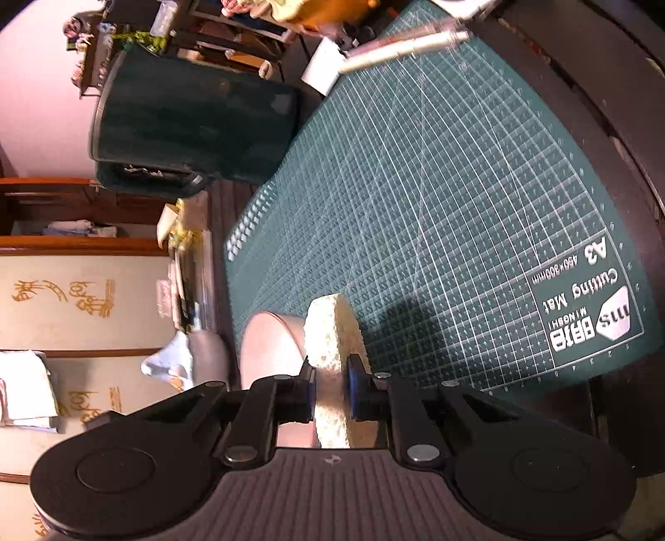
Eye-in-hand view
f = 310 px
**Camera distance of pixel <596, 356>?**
10.0 cm

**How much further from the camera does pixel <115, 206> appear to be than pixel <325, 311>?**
196.7 cm

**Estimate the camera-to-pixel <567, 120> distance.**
10.4 cm

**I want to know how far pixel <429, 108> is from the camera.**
17.4 cm

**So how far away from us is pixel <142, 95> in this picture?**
21.3 cm

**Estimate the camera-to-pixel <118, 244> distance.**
158.6 cm

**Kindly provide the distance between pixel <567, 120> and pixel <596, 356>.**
11.5 cm

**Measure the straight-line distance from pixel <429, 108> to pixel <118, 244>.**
201.2 cm

